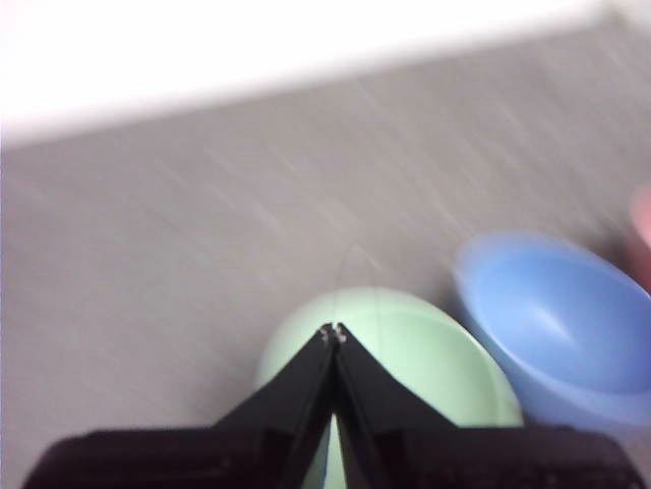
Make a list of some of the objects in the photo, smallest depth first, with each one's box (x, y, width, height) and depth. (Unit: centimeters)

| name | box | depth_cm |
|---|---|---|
| green bowl | [256, 287, 266, 202] | 35.4 |
| blue bowl | [457, 231, 194, 204] | 39.9 |

